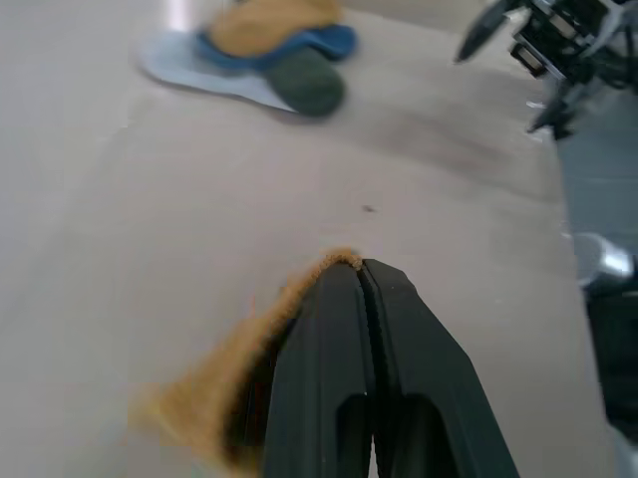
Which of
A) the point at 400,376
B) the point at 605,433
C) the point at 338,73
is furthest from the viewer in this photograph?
the point at 338,73

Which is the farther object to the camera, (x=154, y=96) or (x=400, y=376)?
(x=154, y=96)

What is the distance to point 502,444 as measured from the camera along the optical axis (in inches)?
2.13

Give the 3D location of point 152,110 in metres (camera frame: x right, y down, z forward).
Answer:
(-0.142, -0.111, 0.335)

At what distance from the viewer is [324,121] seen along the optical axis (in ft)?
1.17

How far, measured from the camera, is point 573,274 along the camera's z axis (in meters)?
0.31

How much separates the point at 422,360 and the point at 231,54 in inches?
14.45

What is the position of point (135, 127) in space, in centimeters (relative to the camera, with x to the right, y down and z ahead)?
(-15.1, -9.2, 32.3)

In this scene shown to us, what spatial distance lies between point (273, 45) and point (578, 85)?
0.871 feet

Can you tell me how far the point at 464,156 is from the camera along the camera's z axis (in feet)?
1.15

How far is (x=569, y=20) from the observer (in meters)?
0.31

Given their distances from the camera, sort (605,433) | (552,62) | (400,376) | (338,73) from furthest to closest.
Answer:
(338,73)
(552,62)
(605,433)
(400,376)

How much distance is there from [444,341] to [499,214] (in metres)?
0.29

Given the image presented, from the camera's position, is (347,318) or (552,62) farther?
(552,62)

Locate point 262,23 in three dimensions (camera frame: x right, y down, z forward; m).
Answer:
(-0.053, -0.203, 0.368)

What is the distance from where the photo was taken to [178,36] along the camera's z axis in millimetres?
379

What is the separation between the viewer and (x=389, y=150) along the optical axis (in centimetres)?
34.5

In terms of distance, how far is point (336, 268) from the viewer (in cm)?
8.9

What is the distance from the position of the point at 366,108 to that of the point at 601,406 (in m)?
0.30

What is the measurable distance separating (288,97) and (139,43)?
0.16m

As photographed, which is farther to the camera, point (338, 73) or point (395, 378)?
point (338, 73)

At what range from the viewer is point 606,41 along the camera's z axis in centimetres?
30.3

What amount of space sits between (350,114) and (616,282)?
1.101 feet
